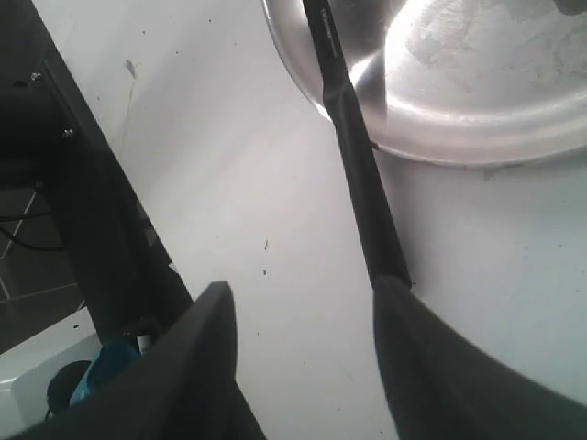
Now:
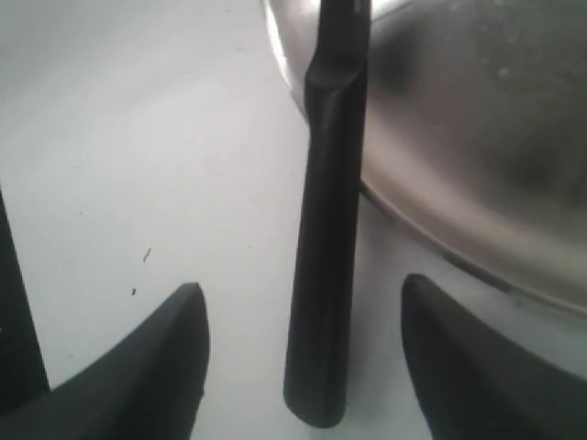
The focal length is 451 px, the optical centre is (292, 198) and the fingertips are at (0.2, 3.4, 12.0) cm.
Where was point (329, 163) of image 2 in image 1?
[349, 134]
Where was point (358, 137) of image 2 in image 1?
[362, 116]
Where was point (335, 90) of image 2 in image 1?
[339, 97]
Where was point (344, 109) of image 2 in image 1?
[348, 104]
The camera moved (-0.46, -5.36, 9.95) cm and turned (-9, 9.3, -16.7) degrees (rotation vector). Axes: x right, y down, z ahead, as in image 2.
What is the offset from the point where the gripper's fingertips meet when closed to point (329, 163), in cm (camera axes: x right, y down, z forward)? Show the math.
Same point in image 1: (349, 134)
Lens distortion: small
Without the rotation = (349, 134) rotated by (9, -9.3, 16.7) degrees = (304, 71)
Disparity in y = 71 − 163 = -92 px
Pixels from centre = 71 − 198 = -127 px
Depth = (focal length × move down − pixels from centre × move ahead) / disparity = (451 × (-5.36) − (-127) × 9.95) / (-92) = (-2417.36 − (-1263.65)) / (-92) = -1153.71 / (-92) = 12.5 cm
Right of the camera = (x − centre x) × depth / focal length = (329 − 292) × 12.5 / 451 = 1.0 cm
Down from the camera = (y − centre y) × depth / focal length = (163 − 198) × 12.5 / 451 = -1.0 cm
From the fingertips = (right, down, depth) − fingertips = (1.0, -1.0, 12.5) − (0.2, 3.4, 12.0) = (0.8, -4.4, 0.5) cm
Between the fingers? no
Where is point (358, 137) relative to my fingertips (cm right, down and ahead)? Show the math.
Same point in image 1: (362, 116)
Lens distortion: small
Without the rotation = (362, 116) rotated by (9, -9.3, 16.7) degrees = (322, 57)
Disparity in y = 57 − 137 = -80 px
Pixels from centre = 57 − 198 = -141 px
Depth = (focal length × move down − pixels from centre × move ahead) / disparity = (451 × (-5.36) − (-141) × 9.95) / (-80) = (-2417.36 − (-1402.95)) / (-80) = -1014.41 / (-80) = 12.7 cm
Right of the camera = (x − centre x) × depth / focal length = (358 − 292) × 12.7 / 451 = 1.9 cm
Down from the camera = (y − centre y) × depth / focal length = (137 − 198) × 12.7 / 451 = -1.7 cm
From the fingertips = (right, down, depth) − fingertips = (1.9, -1.7, 12.7) − (0.2, 3.4, 12.0) = (1.7, -5.1, 0.7) cm
Between the fingers? no
